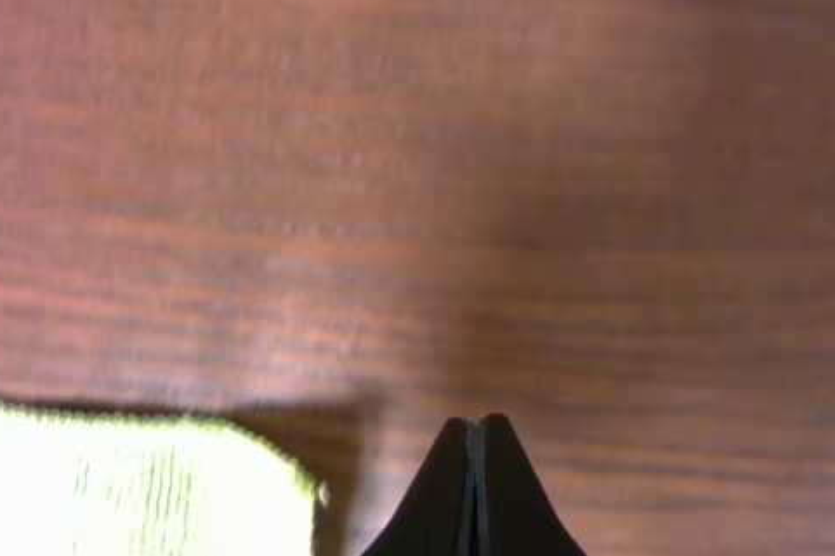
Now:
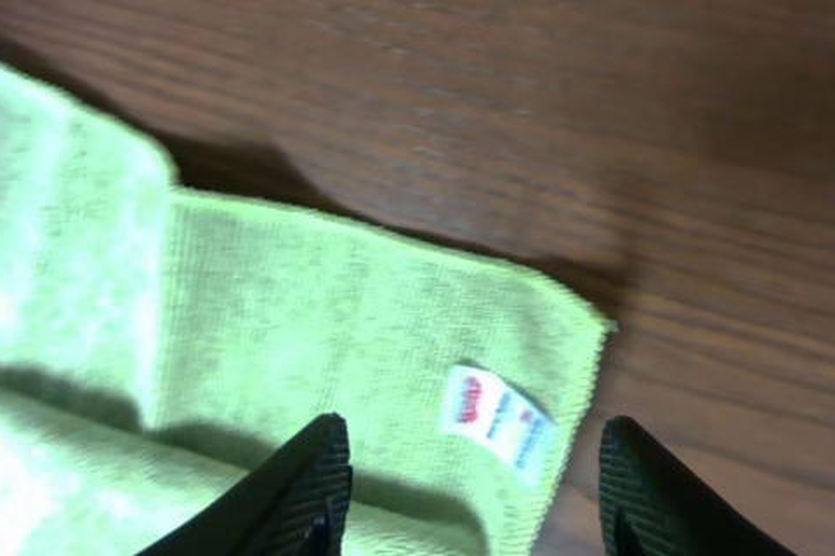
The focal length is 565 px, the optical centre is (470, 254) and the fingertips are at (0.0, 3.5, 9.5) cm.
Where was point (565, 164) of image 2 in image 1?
[256, 278]
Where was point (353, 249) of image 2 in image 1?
out of view
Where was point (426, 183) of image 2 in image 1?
[66, 330]
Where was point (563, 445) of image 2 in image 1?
out of view
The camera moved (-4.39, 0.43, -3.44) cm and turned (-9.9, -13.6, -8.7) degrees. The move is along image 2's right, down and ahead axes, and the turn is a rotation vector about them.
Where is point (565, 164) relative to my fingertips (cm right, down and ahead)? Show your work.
Match in image 1: (256, 278)
Lens distortion: small
Corrected for the turn = (256, 278) rotated by (9.9, 13.6, 8.7) degrees = (404, 160)
Disparity in x = 404 - 565 = -161 px
Pixels from centre = 404 - 470 = -66 px
Depth = (focal length * move right - pixels from centre * move ahead) / disparity = (565 * (-4.39) - (-66) * (-3.44)) / (-161) = (-2480.35 - 227.04) / (-161) = -2707.39 / (-161) = 16.8 cm
Right of the camera = (x - centre x) * depth / focal length = (565 - 470) * 16.8 / 565 = 2.8 cm
Down from the camera = (y - centre y) * depth / focal length = (164 - 254) * 16.8 / 565 = -2.7 cm
Offset = (right, down, depth) - fingertips = (2.8, -2.7, 16.8) - (0.0, 3.5, 9.5) = (2.8, -6.2, 7.3) cm
Would closing now pinch that exact spot? no
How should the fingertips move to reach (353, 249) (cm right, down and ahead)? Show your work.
Match in image 1: out of view, so can't triangulate
Depth by eye ~ 18.0 cm
Right of the camera = (x - centre x) * depth / focal length = (353 - 470) * 18.0 / 565 = -3.7 cm
Down from the camera = (y - centre y) * depth / focal length = (249 - 254) * 18.0 / 565 = -0.2 cm
Offset = (right, down, depth) - fingertips = (-3.7, -0.2, 18.0) - (0.0, 3.5, 9.5) = (-3.7, -3.7, 8.5) cm
Would closing now pinch that exact spot? no
